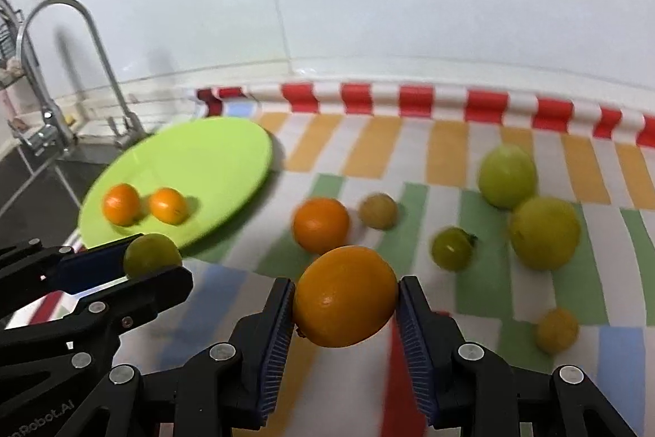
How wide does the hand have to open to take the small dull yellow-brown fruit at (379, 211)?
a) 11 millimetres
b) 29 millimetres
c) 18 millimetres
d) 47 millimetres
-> b)
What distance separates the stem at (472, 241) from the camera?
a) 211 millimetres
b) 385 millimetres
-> a)
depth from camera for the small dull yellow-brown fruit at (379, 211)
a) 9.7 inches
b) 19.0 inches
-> a)
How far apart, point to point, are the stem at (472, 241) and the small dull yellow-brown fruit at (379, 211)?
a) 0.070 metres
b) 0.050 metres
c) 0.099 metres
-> a)
